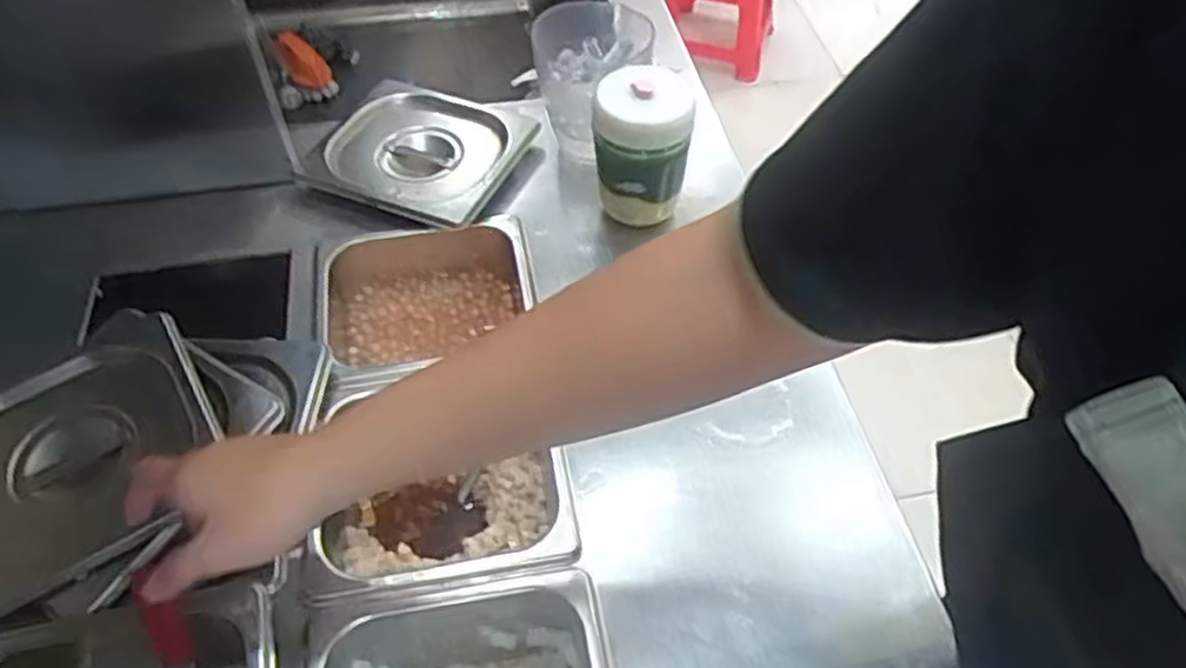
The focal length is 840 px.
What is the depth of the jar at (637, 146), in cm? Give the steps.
Edges: (643, 65), (643, 227)
Actual size ≈ 13.2 cm
Size in the image = 227 - 65 = 162 px
Depth = focal length · actual size / size in the image = 840 · 13.2 / 162 = 68.4 cm
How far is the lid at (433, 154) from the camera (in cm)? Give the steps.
Edges: (296, 175), (540, 123)
Actual size ≈ 22.9 cm
Size in the image = √((540 - 296)² + (175 - 123)²) = 249 px
Depth = focal length · actual size / size in the image = 840 · 22.9 / 249 = 77.3 cm
